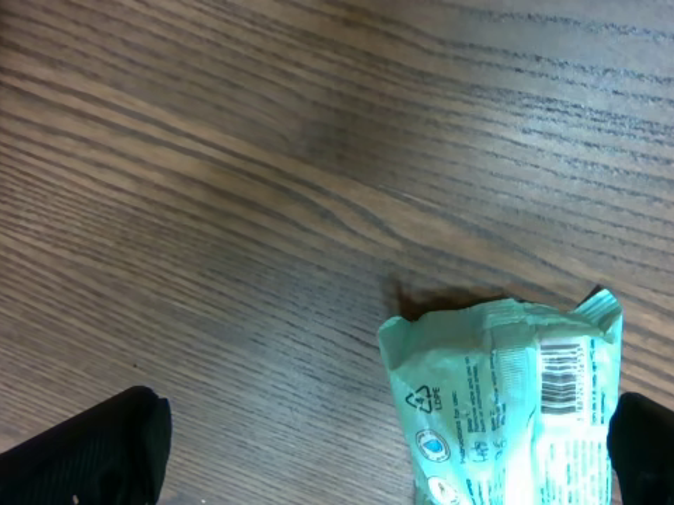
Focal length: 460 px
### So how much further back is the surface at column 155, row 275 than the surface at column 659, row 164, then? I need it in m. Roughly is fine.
approximately 0.05 m

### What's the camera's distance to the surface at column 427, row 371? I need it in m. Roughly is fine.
approximately 0.15 m

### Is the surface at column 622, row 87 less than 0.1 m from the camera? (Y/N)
N

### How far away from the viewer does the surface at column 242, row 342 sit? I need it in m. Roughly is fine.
approximately 0.19 m

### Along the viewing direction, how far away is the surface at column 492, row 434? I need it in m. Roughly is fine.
approximately 0.15 m

